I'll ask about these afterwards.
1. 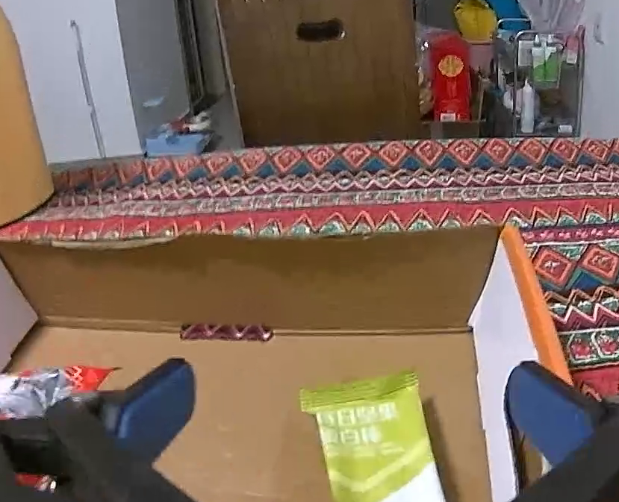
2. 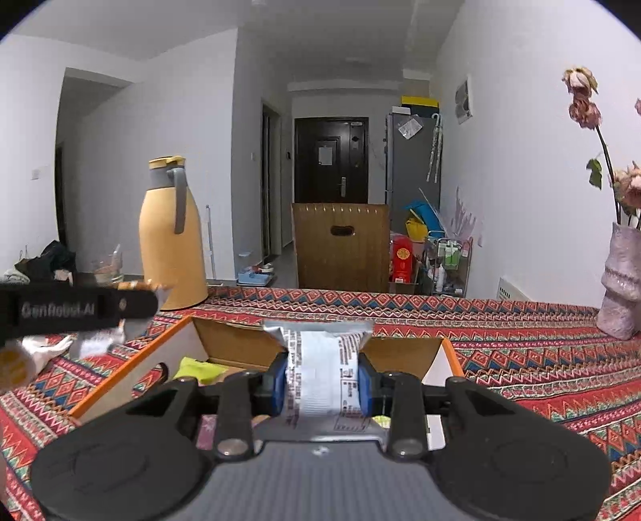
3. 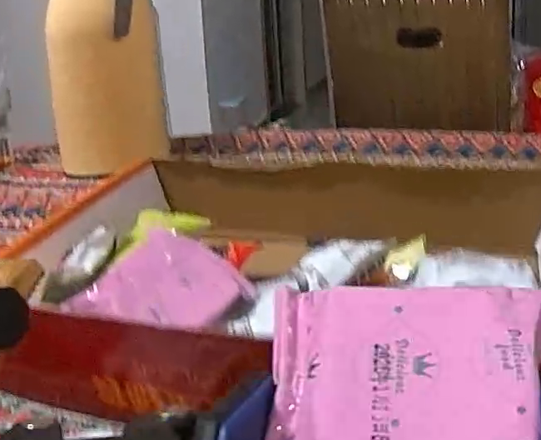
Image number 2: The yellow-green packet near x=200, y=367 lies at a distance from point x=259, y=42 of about 148.4 in.
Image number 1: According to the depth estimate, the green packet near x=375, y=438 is 8.8 in from the camera.
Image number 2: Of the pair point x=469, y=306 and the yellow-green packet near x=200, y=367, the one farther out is point x=469, y=306.
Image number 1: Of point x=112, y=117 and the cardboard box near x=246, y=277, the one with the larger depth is point x=112, y=117.
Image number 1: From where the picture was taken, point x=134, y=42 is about 105.7 in away.
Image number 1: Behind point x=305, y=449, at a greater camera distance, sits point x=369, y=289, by 1.9 in.
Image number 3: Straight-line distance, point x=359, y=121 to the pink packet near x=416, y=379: 45.6 in.
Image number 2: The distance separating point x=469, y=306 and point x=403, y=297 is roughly 5.8 in.
